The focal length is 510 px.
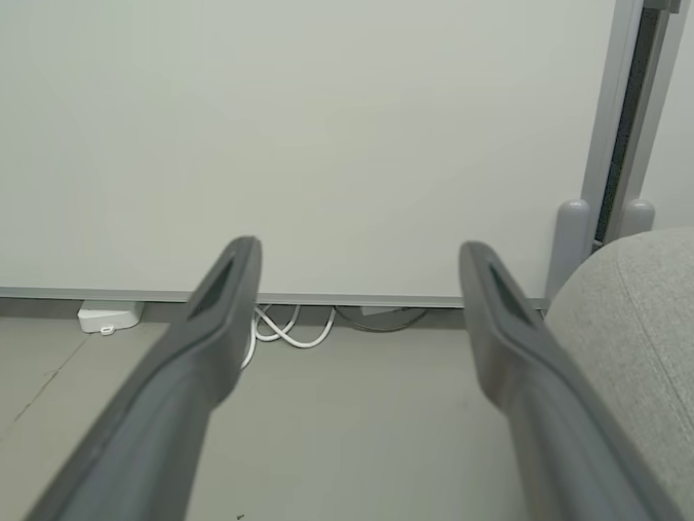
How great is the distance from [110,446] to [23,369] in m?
0.881

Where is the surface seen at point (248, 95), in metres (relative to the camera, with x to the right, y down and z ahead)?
(-0.123, -0.205, 0.617)

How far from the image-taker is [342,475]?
615 mm

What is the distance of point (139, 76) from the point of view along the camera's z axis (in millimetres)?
620

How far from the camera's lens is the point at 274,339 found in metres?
0.817

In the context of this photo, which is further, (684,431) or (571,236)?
(571,236)

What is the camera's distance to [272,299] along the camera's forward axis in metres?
0.793

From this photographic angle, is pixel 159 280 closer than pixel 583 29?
No

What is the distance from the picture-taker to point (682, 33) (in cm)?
52.0

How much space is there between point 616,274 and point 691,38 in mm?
354

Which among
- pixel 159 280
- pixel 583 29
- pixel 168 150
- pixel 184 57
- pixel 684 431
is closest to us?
pixel 684 431

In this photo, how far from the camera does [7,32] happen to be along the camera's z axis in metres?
0.607

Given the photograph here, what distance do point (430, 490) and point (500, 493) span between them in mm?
79

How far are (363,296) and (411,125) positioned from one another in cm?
27.5

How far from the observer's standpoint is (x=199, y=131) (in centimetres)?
65.2

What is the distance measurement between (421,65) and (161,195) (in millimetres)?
398

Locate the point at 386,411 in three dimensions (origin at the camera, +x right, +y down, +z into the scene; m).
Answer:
(0.052, 0.203, 0.689)

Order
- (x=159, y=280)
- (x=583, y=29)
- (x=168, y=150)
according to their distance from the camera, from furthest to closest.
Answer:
1. (x=159, y=280)
2. (x=168, y=150)
3. (x=583, y=29)

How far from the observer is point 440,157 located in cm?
63.5

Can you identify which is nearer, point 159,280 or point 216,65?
point 216,65

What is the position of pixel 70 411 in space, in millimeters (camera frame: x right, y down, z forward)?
(-386, 210, 719)

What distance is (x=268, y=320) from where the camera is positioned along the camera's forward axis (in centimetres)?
85.2

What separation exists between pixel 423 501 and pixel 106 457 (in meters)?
0.584
